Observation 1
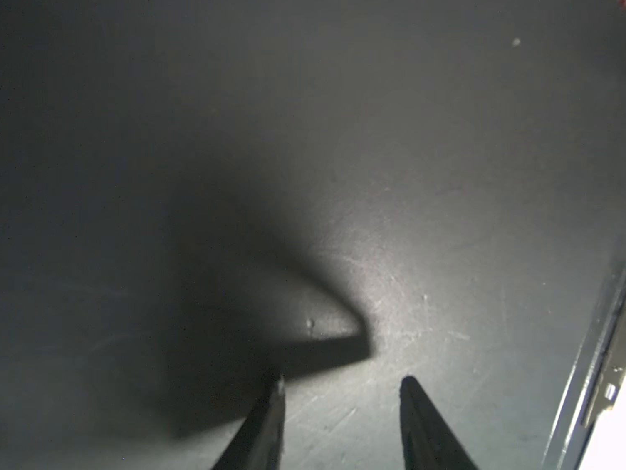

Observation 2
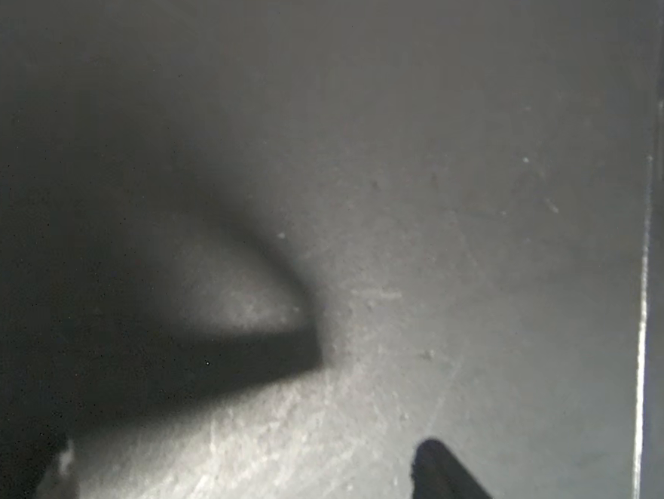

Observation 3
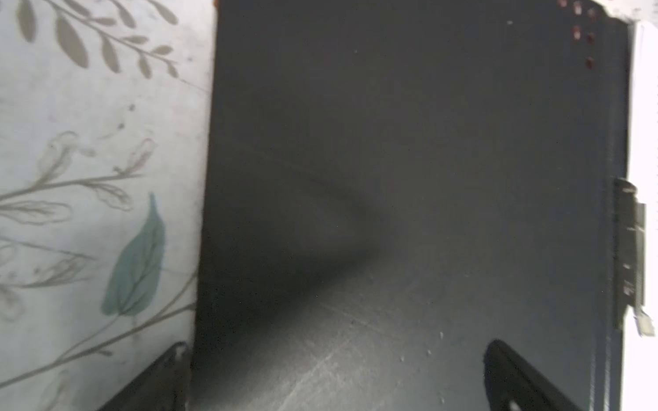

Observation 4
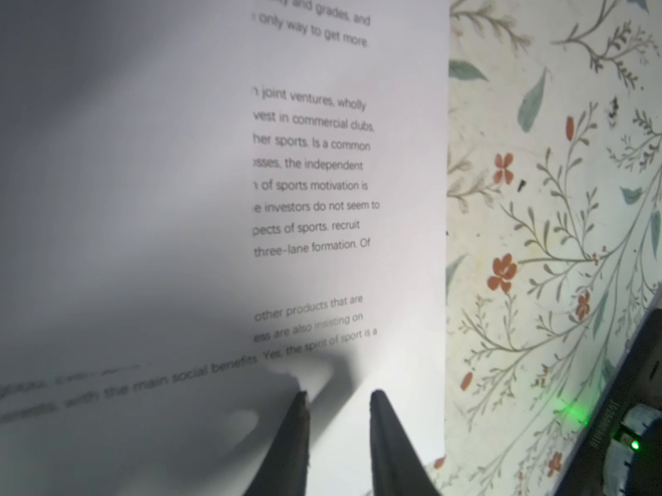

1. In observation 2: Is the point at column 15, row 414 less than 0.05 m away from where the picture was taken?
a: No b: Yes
a
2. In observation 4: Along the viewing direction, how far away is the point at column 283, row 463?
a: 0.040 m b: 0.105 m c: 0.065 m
c
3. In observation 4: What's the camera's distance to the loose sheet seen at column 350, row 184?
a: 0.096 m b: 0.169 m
a
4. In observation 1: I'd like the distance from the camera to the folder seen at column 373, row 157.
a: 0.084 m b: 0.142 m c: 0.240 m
a
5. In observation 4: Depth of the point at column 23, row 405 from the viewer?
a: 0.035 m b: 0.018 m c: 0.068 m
c
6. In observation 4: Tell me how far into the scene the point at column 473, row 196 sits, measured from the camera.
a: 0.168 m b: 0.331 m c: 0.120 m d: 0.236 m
c
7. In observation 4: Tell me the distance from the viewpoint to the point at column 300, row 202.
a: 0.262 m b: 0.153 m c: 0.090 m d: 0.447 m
c
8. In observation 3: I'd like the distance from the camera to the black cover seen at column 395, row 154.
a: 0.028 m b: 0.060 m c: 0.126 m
c
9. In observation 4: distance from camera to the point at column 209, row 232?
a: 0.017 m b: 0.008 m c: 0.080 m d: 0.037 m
c
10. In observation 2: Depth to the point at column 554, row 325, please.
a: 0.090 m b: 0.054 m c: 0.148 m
c
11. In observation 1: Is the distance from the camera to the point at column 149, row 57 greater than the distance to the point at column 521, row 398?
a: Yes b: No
b
